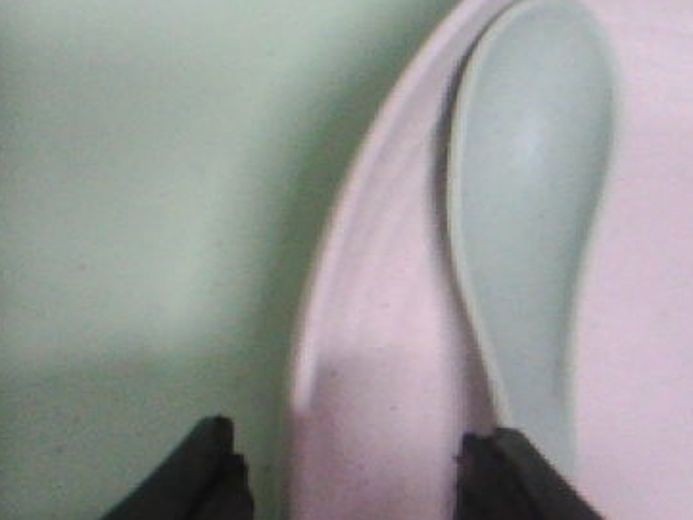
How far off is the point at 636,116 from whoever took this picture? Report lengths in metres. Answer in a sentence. The z-distance from the camera to the point at 636,116 is 0.212 metres.
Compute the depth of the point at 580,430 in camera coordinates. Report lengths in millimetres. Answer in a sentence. Looking through the camera, the point at 580,430 is about 190 millimetres away.
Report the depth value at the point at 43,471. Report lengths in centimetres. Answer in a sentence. From where the picture was taken, the point at 43,471 is about 13.9 centimetres away.
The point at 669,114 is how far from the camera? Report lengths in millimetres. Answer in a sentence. In this image, the depth of the point at 669,114 is roughly 218 millimetres.
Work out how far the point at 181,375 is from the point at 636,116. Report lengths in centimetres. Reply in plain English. Straight-line distance, the point at 181,375 to the point at 636,116: 12.1 centimetres.
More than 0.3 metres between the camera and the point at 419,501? No.
